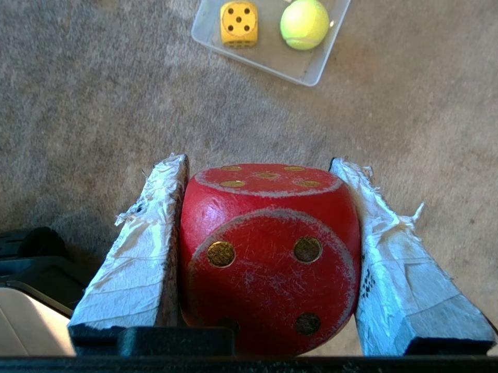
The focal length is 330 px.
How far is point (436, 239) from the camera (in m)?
0.558
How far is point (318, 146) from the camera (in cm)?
53.4
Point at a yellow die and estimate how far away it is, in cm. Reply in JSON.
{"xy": [247, 31], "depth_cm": 46.1}
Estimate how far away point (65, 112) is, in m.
0.539
